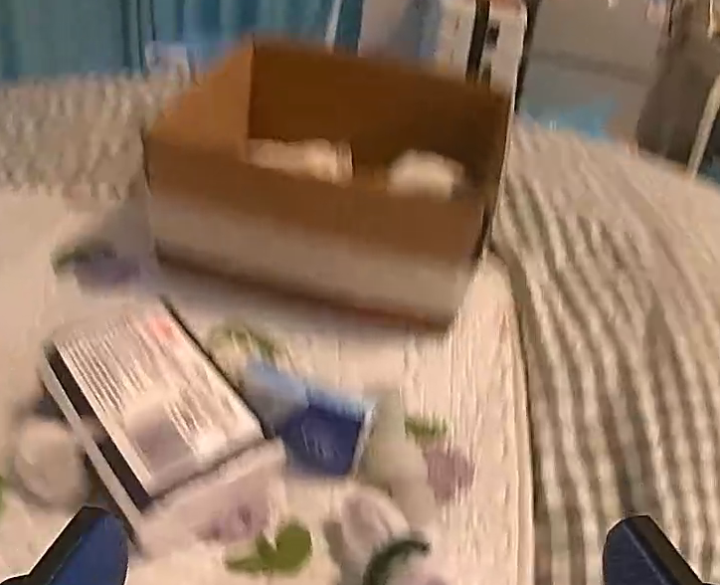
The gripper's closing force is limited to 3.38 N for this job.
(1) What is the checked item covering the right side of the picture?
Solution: It is a rumpled checked cloth, like a blanket or bedspread.
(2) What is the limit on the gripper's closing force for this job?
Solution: 3.38 N
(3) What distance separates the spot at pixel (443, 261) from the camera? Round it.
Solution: 37 cm.
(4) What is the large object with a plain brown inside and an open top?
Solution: A cardboard box
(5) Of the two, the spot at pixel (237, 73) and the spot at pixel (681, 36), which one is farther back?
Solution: The spot at pixel (681, 36).
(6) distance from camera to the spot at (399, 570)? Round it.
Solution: 25 cm.
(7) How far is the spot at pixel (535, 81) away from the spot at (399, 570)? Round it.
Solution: 174 cm.
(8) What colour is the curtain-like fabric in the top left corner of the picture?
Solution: The fabric in the top left corner is teal blue.
